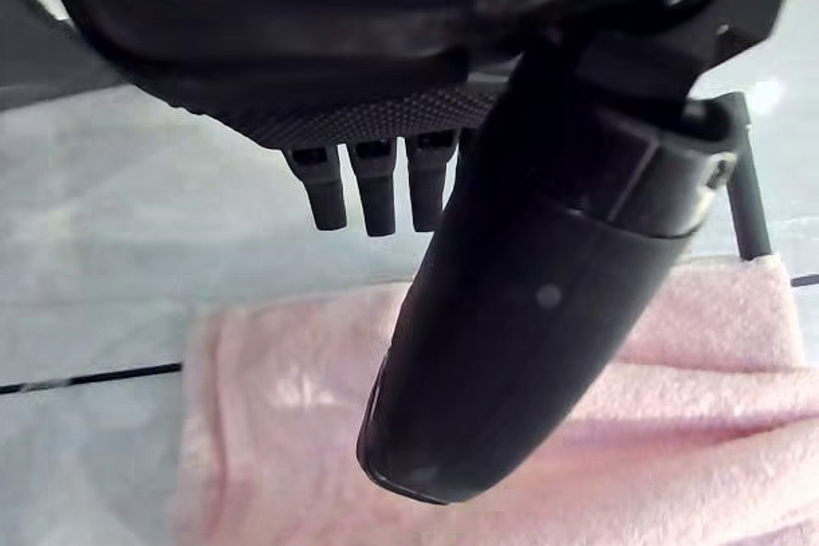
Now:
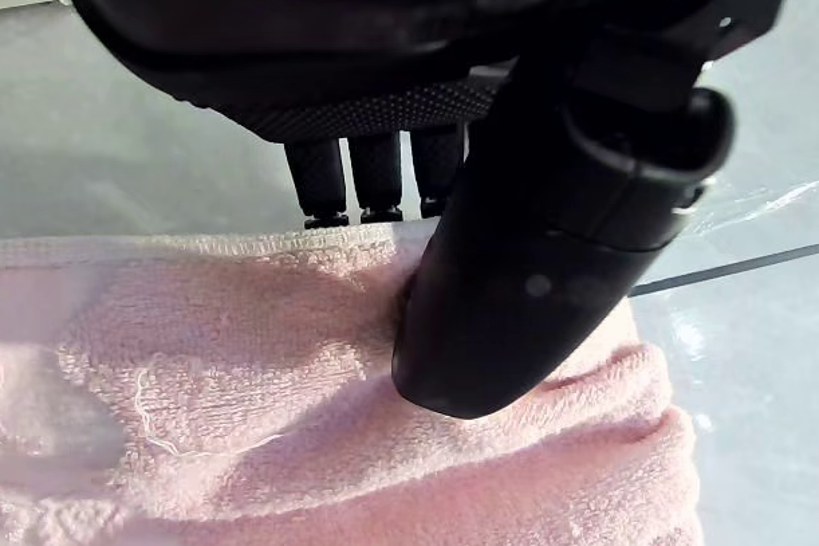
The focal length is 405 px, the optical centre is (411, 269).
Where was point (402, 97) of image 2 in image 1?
on the gripper
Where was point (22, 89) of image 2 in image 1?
hidden
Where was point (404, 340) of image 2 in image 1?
on the gripper
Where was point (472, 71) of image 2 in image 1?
on the gripper
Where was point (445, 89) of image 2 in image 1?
on the gripper
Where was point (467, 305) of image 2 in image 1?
on the gripper
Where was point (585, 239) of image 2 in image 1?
on the gripper
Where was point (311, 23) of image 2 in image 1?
on the gripper
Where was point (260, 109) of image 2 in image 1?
on the gripper
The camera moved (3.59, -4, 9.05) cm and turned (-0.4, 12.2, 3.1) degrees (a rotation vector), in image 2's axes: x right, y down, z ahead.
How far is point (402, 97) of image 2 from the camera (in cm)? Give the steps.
In image 1: it moves with the camera, so can't triangulate
Estimated depth ≈ 6.8 cm
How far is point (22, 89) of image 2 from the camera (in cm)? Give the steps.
In image 1: hidden, so can't triangulate
Estimated depth ≈ 22.0 cm
